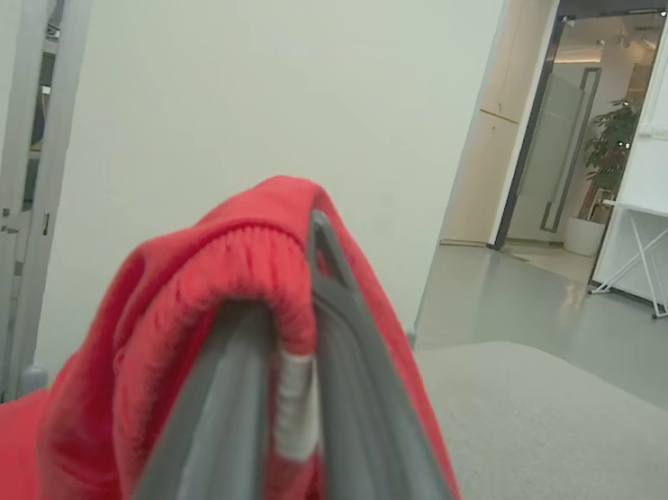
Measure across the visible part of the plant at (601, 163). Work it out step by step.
Physical size ≈ 96.3 cm
Endpoints: (587, 219), (619, 101)
Size in pixels = √((619 − 587)² + (219 − 101)²) = 122 px
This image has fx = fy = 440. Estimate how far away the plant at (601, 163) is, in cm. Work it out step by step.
Depth = focal length × physical size ÷ size in pixels = 440 × 96.3 ÷ 122 = 347.3 cm
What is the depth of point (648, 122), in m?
2.521
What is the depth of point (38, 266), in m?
0.704
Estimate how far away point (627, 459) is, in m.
0.583
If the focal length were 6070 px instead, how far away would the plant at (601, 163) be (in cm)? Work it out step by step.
Depth = focal length × physical size ÷ size in pixels = 6070 × 96.3 ÷ 122 = 4791.3 cm
